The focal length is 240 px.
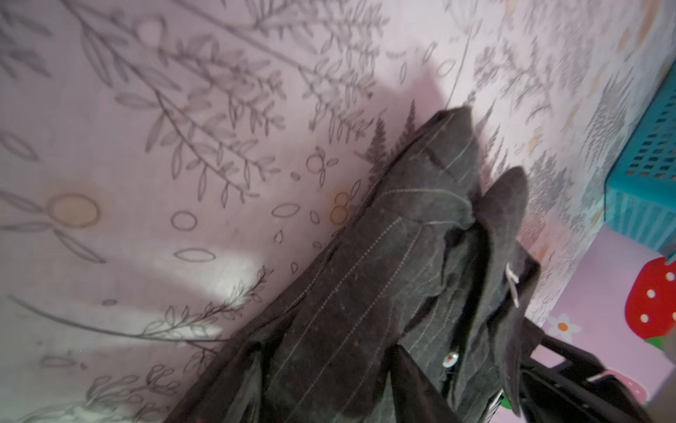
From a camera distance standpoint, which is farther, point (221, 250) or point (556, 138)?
point (556, 138)

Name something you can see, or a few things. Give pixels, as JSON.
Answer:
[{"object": "teal mesh basket", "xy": [643, 175]}]

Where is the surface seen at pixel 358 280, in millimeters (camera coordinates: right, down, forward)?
(10, 20, 83)

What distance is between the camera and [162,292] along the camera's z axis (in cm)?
6.9

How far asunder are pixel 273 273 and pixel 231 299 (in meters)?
0.016

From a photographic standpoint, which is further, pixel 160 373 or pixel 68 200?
pixel 160 373

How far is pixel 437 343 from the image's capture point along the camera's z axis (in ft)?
0.428

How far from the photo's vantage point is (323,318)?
0.082m

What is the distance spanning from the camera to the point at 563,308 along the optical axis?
568 mm

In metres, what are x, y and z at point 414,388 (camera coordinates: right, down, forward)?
(0.025, 0.047, 0.070)

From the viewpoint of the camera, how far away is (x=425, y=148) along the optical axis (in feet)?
0.299

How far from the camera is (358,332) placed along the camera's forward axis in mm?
82

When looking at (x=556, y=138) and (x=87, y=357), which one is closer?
(x=87, y=357)

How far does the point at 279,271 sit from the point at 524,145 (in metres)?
0.184

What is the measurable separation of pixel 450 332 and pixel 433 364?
0.020 m

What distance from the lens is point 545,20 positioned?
0.408 feet

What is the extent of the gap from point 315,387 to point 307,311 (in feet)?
0.077

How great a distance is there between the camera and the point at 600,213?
43.6 cm
